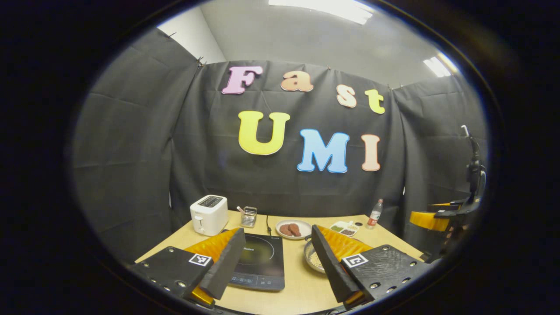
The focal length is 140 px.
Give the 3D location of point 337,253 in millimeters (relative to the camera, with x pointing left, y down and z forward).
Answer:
(-46, 85, 82)

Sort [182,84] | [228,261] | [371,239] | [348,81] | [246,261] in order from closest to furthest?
[228,261]
[246,261]
[371,239]
[182,84]
[348,81]

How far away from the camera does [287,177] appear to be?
0.957 m

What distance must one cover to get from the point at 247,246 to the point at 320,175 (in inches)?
28.27

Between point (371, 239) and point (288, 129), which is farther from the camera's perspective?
point (288, 129)

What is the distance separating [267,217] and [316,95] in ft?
3.593

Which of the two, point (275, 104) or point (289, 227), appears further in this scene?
point (275, 104)

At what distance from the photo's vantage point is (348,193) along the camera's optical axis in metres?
0.990

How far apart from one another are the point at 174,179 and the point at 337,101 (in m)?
1.456

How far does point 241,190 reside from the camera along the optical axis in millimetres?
938

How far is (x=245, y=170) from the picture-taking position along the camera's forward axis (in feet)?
3.075

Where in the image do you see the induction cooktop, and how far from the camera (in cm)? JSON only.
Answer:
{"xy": [259, 262], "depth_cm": 37.4}

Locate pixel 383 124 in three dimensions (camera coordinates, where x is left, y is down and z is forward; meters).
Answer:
(-0.982, -0.382, 1.010)

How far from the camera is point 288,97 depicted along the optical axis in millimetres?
953

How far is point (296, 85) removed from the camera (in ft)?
3.148

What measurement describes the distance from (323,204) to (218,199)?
743mm

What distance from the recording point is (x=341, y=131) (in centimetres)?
98.0

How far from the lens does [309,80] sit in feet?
3.165
